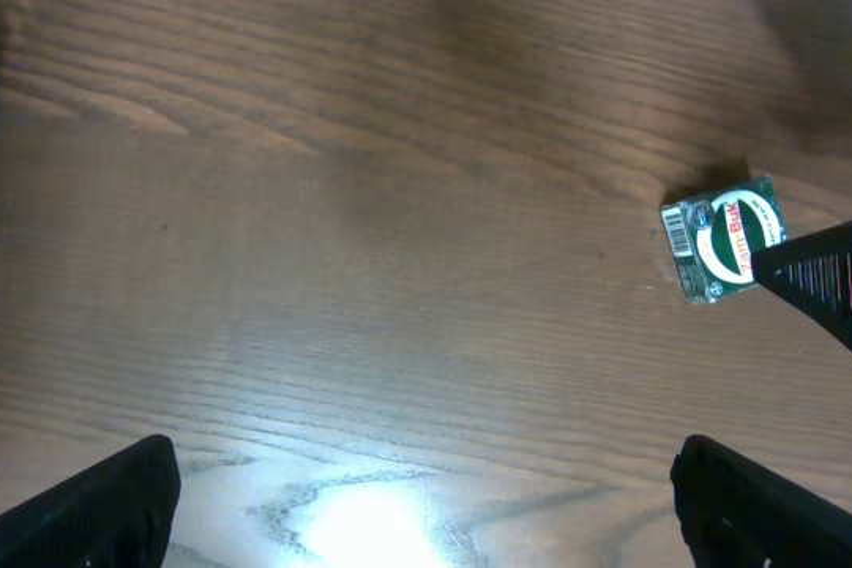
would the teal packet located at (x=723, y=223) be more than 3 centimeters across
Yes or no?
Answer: yes
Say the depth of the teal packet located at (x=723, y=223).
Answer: 31 centimeters
